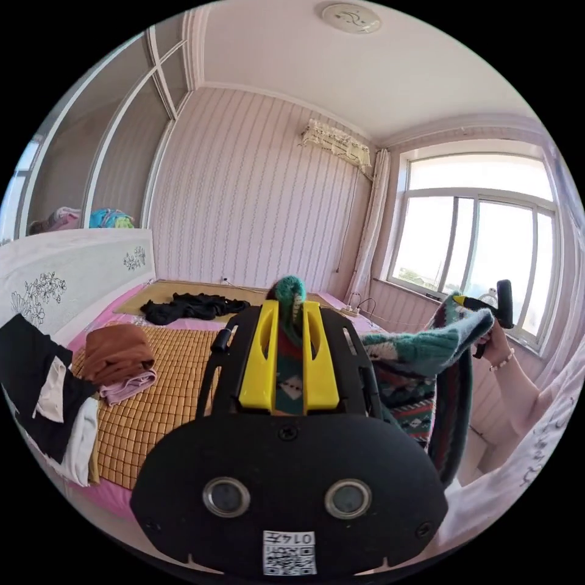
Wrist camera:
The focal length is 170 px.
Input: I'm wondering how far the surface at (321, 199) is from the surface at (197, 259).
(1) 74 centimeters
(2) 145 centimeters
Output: (2)
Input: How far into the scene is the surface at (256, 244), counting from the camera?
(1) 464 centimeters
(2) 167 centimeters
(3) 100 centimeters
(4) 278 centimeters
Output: (2)
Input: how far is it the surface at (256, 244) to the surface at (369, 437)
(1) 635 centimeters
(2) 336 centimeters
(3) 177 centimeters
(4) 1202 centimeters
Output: (3)
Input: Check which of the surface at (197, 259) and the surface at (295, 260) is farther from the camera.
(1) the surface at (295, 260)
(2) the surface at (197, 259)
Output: (1)
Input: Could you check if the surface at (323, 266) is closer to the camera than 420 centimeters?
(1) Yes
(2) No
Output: (1)
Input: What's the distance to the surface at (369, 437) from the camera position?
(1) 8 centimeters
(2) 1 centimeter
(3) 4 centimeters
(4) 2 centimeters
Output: (3)
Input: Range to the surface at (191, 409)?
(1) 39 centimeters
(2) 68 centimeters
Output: (1)
